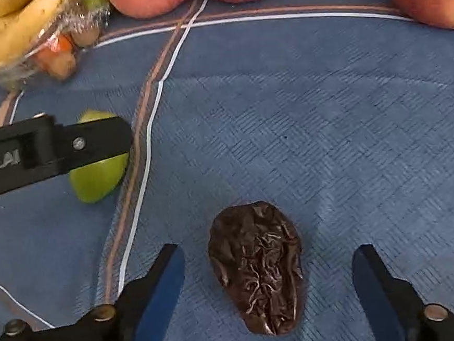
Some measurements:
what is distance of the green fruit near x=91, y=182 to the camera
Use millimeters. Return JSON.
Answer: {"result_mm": 160}
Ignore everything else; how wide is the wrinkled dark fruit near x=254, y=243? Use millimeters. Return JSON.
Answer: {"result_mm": 34}
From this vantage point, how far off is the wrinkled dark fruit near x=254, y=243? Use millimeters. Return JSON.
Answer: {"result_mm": 118}
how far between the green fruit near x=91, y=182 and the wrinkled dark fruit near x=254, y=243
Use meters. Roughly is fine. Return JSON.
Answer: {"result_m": 0.10}
